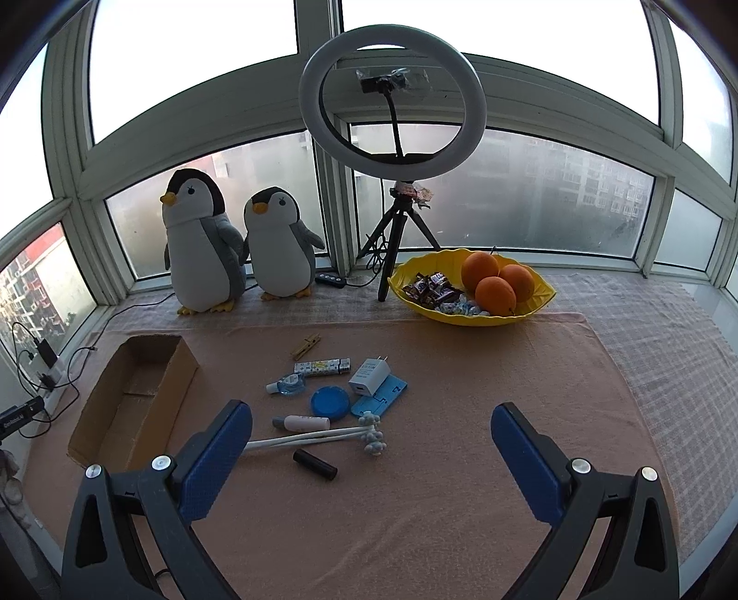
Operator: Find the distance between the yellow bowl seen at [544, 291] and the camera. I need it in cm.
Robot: 44.8 centimeters
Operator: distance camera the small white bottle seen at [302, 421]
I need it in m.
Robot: 0.323 meters
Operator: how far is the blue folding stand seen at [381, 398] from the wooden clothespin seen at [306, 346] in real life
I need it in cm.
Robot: 14.9 centimeters
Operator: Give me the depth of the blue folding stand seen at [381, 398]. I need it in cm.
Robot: 35.7 centimeters
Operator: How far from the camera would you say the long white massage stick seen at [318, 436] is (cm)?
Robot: 31.4 centimeters
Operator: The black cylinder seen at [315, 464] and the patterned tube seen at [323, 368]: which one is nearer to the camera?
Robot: The black cylinder
